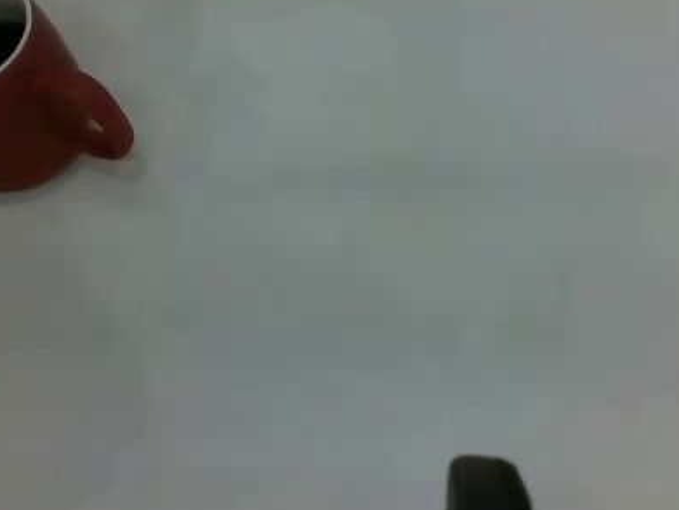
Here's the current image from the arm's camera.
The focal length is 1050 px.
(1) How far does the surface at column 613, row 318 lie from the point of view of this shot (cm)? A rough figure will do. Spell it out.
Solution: fifty-one centimetres
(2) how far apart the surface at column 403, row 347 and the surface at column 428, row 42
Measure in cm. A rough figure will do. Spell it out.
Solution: nineteen centimetres
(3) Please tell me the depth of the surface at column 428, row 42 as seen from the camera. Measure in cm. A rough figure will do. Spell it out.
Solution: fifty-nine centimetres
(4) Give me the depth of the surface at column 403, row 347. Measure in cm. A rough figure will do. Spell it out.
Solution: fifty-one centimetres
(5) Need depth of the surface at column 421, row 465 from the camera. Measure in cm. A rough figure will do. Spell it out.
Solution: forty-eight centimetres
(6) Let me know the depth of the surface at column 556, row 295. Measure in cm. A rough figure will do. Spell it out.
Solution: fifty-one centimetres
